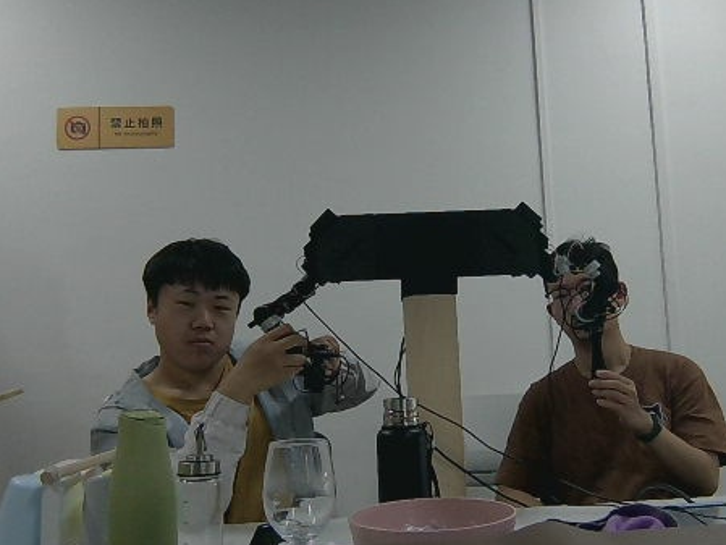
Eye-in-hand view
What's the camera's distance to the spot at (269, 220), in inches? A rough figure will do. ~107 inches
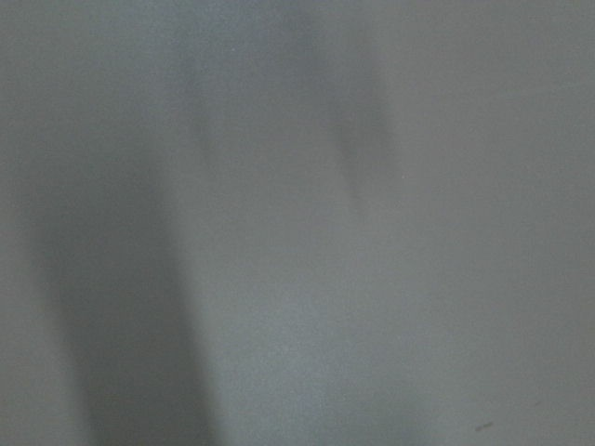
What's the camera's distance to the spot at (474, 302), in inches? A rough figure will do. ~13 inches
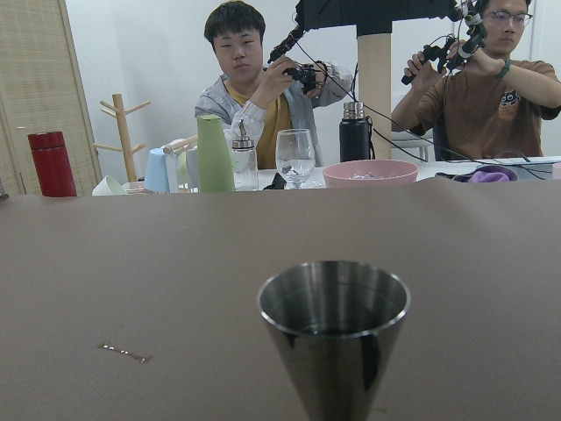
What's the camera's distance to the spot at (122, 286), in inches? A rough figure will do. ~16 inches
